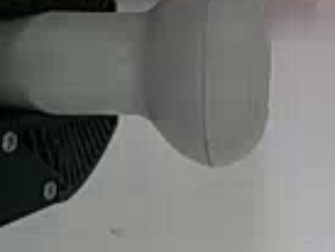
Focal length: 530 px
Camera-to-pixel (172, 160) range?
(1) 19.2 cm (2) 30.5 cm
2
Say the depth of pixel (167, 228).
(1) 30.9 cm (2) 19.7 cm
1
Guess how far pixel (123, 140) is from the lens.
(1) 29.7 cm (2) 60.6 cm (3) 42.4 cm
1
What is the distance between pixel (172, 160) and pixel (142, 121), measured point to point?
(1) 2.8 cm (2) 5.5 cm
1
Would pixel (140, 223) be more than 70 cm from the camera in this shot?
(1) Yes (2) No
2
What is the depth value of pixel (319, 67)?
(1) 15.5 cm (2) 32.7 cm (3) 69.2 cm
2
